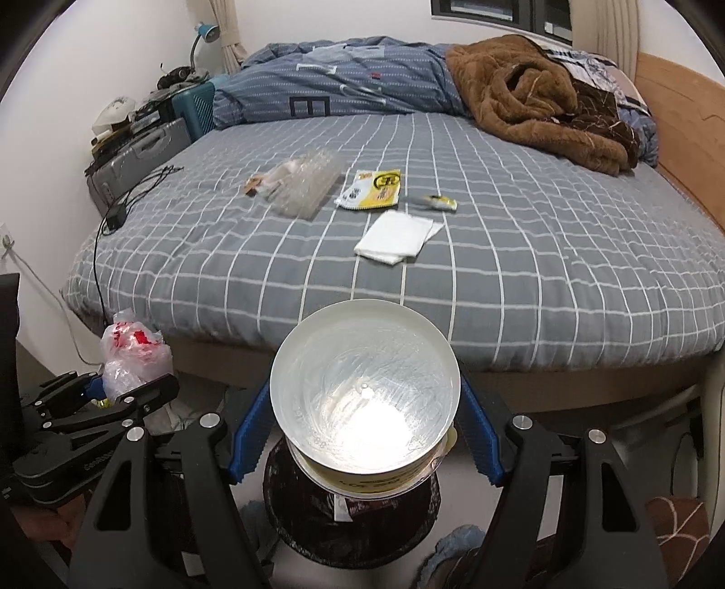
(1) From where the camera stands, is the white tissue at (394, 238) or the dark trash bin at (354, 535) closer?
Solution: It's the white tissue.
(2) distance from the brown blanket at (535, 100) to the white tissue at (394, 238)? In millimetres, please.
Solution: ~750 mm
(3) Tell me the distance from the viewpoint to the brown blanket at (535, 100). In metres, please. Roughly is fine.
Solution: That's 0.57 m.
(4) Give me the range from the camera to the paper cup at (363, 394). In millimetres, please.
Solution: It's 85 mm away.
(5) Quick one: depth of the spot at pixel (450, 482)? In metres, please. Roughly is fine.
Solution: That's 0.54 m.
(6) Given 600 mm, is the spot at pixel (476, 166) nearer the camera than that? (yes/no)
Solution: yes
